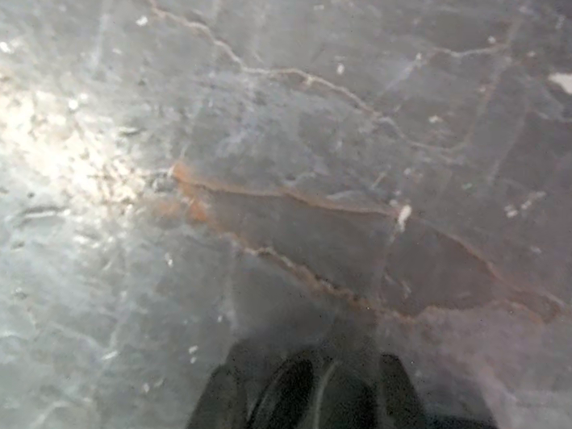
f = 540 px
How far does pixel (56, 244) sit from pixel (406, 87)? Measure in cm. Just the number.
Answer:
6.4
Estimate the camera's range to pixel (540, 322). Measure in cm. Just the number.
Answer:
10.4
how far away is pixel (46, 6) from the camera in this shot
Measure in cm. Just the number.
Answer:
8.2
distance from camera to pixel (461, 407)? Measure in cm. Just the number.
Answer:
11.0
Tell me the distance from the viewpoint to pixel (280, 3). Measure in cm. Just the number.
Answer:
8.1
